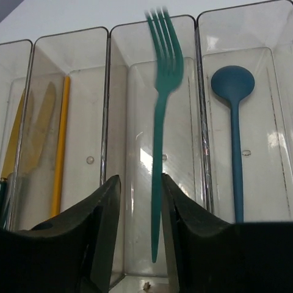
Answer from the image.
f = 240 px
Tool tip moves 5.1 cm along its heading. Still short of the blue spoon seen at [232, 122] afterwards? yes
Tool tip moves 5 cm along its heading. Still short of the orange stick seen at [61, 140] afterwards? yes
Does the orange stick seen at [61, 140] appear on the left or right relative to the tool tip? For the orange stick seen at [61, 140], it's left.
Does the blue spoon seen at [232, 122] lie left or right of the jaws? Right, that's it.
